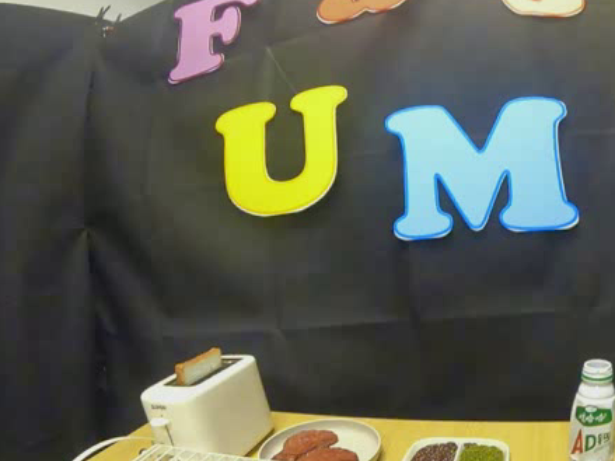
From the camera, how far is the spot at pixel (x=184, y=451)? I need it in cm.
59.7 centimetres
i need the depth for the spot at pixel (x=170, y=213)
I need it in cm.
107.5 centimetres
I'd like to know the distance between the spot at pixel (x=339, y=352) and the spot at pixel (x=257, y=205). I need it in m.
0.396 metres
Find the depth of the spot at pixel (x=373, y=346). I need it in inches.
34.7 inches
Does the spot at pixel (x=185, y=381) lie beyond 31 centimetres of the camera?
yes
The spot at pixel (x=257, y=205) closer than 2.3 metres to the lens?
yes
